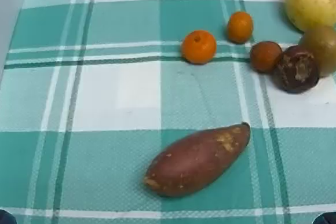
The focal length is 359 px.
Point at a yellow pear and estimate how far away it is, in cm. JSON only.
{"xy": [313, 1], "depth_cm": 32.8}
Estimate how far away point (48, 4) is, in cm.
40.2
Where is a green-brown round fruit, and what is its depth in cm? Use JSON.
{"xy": [324, 48], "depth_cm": 29.9}
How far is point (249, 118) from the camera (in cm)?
29.7
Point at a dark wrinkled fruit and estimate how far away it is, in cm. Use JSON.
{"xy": [295, 68], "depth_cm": 29.5}
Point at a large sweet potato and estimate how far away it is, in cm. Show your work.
Pixel: (197, 159)
Edges: (187, 136), (211, 183)
Apparent size = sqrt((211 - 187)^2 + (183 - 136)^2) = 53 px
True size: about 3.7 cm
Distance from the camera = focal length * true size / apparent size = 359 * 3.7 / 53 = 25.1 cm
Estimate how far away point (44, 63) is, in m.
0.344
